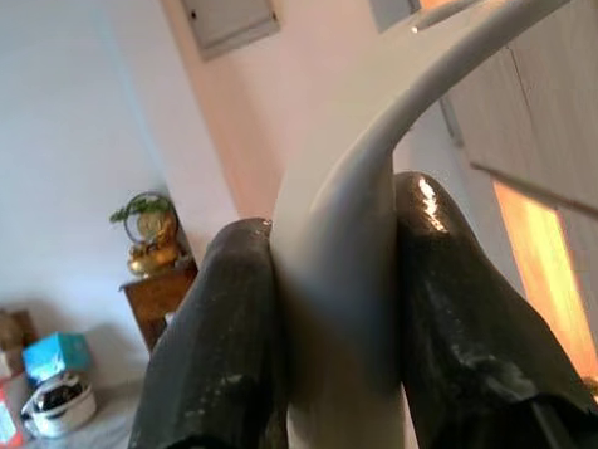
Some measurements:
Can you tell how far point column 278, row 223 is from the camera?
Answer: about 7.5 cm
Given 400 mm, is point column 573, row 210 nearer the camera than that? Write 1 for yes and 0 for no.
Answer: 0
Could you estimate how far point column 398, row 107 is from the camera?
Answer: about 6.5 cm
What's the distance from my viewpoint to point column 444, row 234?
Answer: about 7.2 cm
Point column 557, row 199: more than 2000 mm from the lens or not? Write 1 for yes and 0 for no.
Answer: 0
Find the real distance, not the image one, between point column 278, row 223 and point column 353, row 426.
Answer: about 3.5 cm
